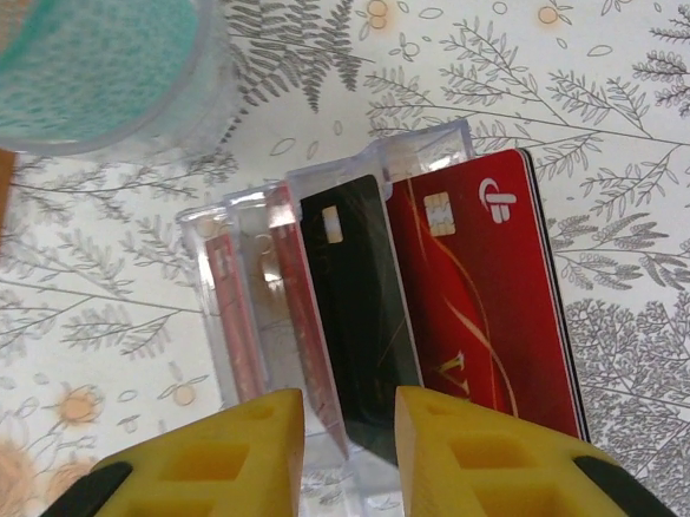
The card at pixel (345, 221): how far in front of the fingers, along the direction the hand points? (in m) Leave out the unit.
0.054
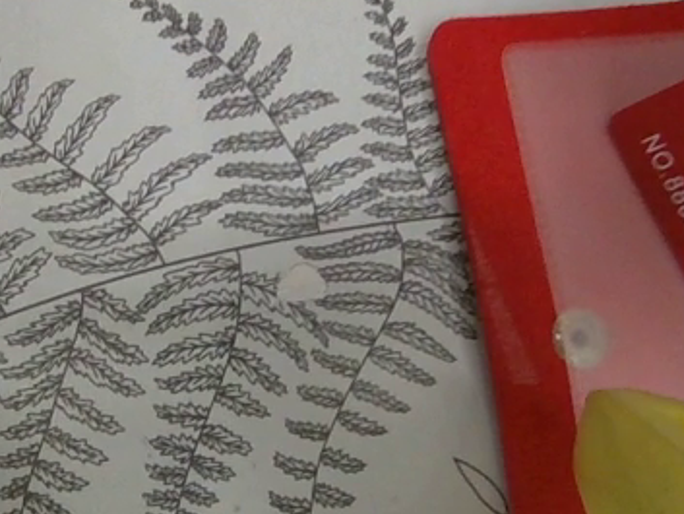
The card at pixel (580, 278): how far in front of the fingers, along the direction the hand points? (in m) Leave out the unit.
0.025
